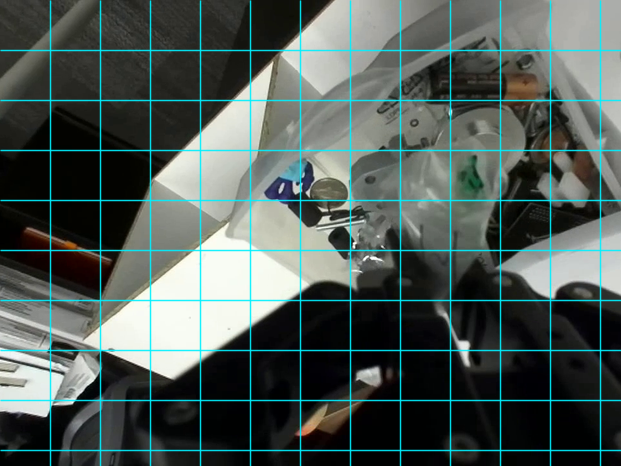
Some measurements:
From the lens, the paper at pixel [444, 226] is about 0.143 metres away.
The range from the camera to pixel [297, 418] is 0.104 metres.
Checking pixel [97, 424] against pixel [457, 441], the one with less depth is pixel [457, 441].
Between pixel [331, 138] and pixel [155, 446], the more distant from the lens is pixel [331, 138].
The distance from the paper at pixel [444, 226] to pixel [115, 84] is 1.257 metres.
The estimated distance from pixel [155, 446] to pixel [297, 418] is 0.036 metres.
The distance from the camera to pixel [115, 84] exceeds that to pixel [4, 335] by 0.338 metres.
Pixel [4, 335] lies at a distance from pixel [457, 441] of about 1.005 metres.
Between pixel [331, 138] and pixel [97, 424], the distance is 1.377 metres.
